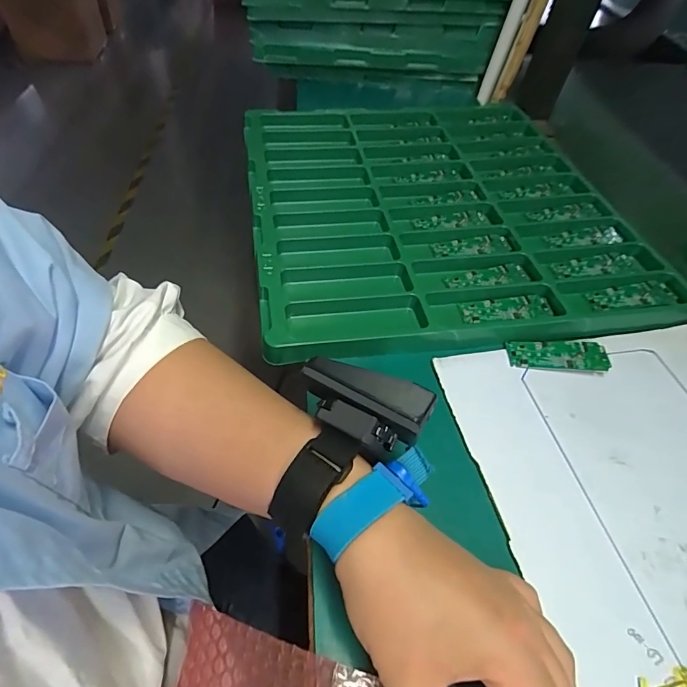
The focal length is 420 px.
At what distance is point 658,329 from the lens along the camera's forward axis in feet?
1.22

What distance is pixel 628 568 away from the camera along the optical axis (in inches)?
9.70

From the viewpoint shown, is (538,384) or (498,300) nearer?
(538,384)

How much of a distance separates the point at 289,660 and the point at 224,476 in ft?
0.33

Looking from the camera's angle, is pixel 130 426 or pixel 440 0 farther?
pixel 440 0

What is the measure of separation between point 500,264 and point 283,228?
8.23 inches

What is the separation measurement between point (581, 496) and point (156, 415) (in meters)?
0.27

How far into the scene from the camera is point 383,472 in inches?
8.36

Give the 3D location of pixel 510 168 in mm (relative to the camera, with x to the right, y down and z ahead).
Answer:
(192, -202, 516)

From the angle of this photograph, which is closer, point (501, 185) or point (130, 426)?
point (130, 426)

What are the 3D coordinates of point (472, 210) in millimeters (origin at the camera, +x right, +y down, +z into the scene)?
(131, -136, 454)

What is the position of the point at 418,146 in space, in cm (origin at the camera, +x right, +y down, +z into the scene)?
(8.9, -23.8, 53.3)

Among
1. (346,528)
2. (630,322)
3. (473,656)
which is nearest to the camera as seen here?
(473,656)

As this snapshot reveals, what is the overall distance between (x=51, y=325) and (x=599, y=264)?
444mm

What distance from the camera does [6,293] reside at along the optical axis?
7.47 inches

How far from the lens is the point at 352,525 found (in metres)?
0.20

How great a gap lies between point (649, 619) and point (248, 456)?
0.23 metres

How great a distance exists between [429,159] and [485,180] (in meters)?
0.07

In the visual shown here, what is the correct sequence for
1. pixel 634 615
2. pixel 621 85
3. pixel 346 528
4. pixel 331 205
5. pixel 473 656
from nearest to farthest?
pixel 473 656
pixel 346 528
pixel 634 615
pixel 331 205
pixel 621 85

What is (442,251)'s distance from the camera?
1.386ft

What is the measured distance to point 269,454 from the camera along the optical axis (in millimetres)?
218

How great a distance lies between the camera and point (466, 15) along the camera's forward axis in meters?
0.61

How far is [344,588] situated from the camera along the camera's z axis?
18.8 centimetres
